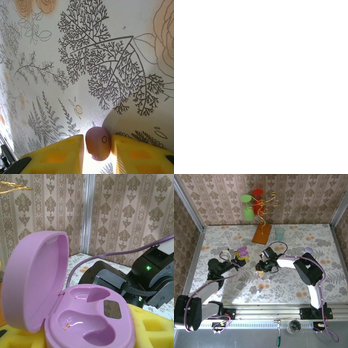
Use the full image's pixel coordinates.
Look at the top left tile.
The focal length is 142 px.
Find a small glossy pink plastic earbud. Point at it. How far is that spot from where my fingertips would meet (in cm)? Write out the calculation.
Where the fingertips would meet: at (98, 140), depth ≈ 9.3 cm
Small glossy pink plastic earbud: at (97, 143), depth ≈ 8.7 cm
Ahead = object depth - fingertip depth = 8.7 - 9.3 = -0.6 cm
Right of the fingertips ≈ -0.1 cm
Down from the fingertips ≈ -0.1 cm
Distance = √(ahead² + right² + down²) = √((-0.6)² + (-0.1)² + (-0.1)²) = 0.6 cm
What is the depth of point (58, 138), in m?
0.150
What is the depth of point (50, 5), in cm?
10.4
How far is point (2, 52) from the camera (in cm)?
20.9
